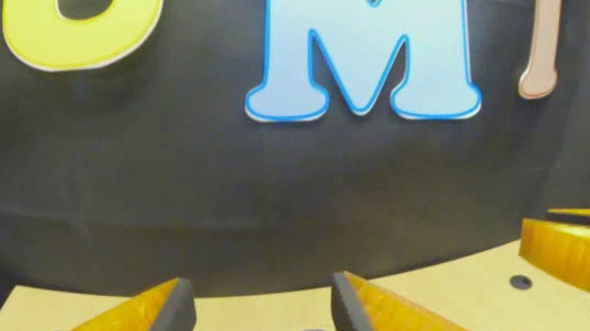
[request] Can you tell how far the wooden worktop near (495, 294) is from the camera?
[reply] 56.3 cm
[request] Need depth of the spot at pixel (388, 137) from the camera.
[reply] 55.8 cm
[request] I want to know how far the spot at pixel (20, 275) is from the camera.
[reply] 57.9 cm
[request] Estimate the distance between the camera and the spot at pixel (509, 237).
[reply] 78.3 cm
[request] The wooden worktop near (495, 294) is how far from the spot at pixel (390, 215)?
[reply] 29.3 cm
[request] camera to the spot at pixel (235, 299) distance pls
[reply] 62.3 cm
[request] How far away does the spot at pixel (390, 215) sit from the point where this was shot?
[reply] 62.6 cm
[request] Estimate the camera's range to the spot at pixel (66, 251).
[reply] 57.8 cm
